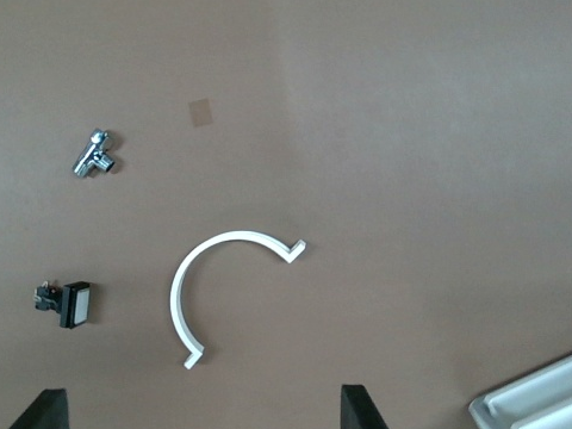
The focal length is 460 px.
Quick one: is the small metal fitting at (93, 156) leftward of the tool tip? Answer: yes
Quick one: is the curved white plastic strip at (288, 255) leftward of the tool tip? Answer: no
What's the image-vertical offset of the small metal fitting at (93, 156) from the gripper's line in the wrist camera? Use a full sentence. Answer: In end-effector coordinates, the vertical delta from the gripper's pointing axis to the small metal fitting at (93, 156) is 0.105 m up.
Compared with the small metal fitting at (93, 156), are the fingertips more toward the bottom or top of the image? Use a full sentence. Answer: The fingertips are nearer the bottom of the image than the small metal fitting at (93, 156).
